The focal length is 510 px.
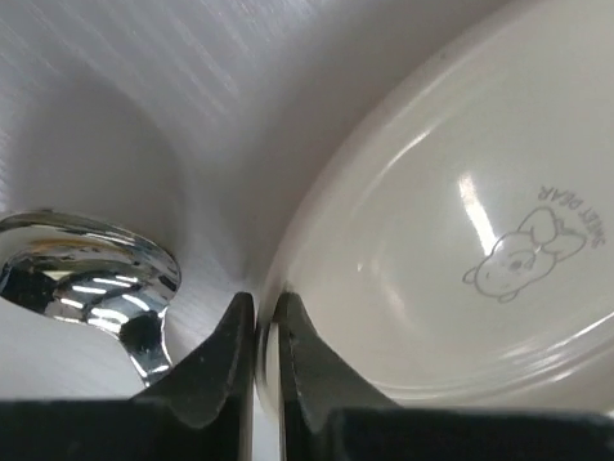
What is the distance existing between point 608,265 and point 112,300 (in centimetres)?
16.1

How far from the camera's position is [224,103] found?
0.11 m

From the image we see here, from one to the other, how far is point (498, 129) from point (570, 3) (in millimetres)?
31

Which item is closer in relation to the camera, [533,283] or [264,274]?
[264,274]

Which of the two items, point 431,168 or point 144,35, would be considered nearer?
point 144,35

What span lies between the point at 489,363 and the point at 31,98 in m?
0.18

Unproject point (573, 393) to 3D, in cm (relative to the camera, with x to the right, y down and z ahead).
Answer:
(11.1, 6.8, 21.5)

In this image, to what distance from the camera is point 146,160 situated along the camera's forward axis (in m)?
0.11

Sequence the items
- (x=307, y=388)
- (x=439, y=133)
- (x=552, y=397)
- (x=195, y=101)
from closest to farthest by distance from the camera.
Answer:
(x=307, y=388) < (x=195, y=101) < (x=439, y=133) < (x=552, y=397)

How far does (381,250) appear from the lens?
0.15 m

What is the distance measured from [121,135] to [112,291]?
0.04 m

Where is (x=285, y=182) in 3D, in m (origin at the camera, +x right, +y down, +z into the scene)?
(-0.006, -0.012, 0.125)

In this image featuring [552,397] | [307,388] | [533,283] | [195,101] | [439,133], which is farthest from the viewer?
[552,397]

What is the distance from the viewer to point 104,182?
0.370 ft

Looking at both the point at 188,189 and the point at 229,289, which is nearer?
the point at 188,189

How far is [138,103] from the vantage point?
4.08 inches

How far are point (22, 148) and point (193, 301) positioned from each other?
63 mm

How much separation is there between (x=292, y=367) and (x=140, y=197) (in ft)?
0.18

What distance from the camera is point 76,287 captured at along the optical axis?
12.1 centimetres

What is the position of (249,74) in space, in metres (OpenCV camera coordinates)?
(-0.012, -0.033, 0.106)

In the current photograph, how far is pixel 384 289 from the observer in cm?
15.8

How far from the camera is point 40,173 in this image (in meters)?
0.11

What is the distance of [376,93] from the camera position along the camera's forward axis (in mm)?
117
